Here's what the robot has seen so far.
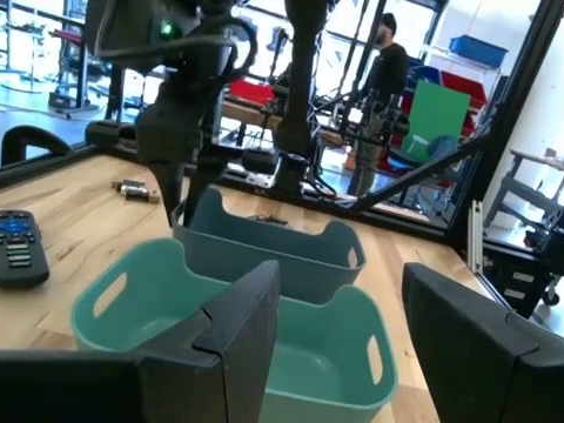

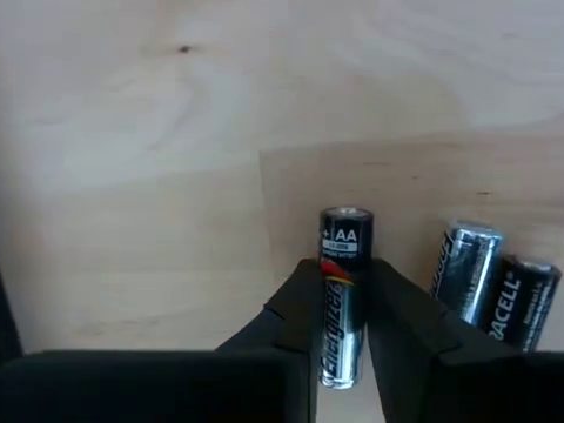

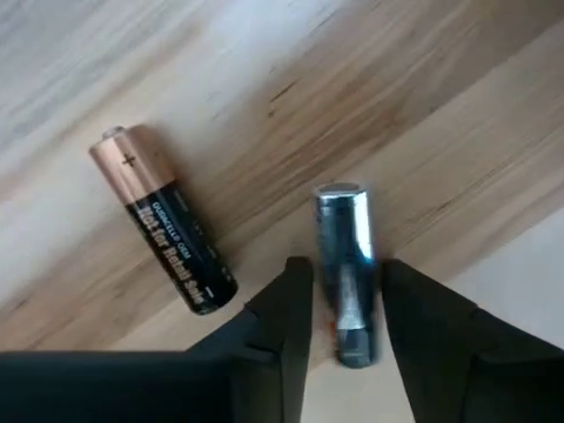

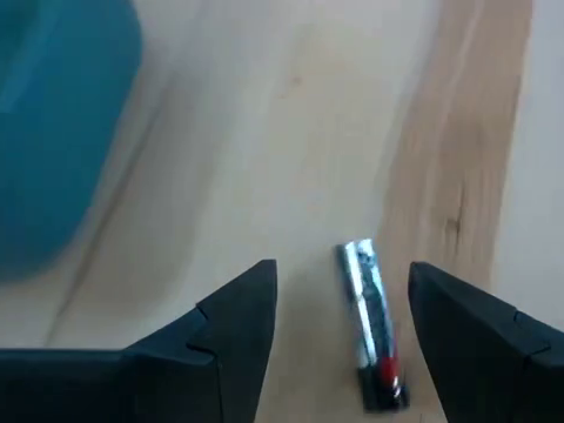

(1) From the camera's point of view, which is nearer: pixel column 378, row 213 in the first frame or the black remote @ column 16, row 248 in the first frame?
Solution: the black remote @ column 16, row 248 in the first frame
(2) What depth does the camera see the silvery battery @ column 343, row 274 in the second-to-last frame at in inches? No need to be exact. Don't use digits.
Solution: four inches
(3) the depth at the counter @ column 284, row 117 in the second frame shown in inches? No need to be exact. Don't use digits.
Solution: four inches
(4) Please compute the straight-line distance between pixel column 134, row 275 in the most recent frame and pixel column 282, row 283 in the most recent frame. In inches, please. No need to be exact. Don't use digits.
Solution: two inches
